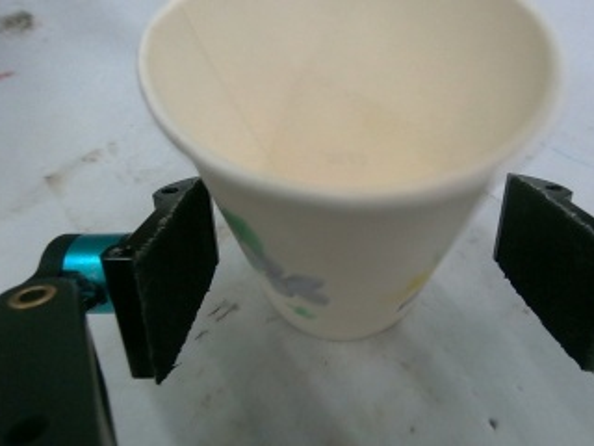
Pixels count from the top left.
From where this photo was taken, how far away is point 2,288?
About 14.2 centimetres

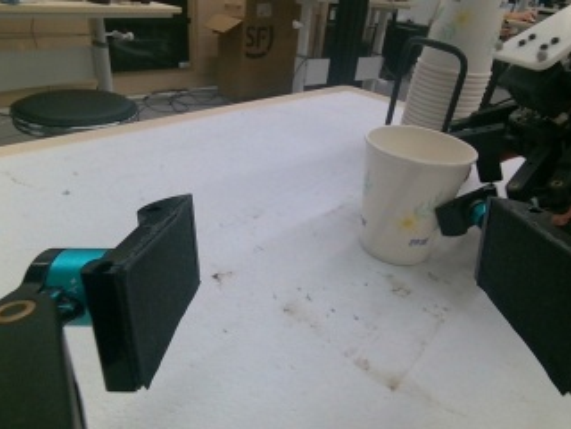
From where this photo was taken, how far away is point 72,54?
About 175.9 centimetres

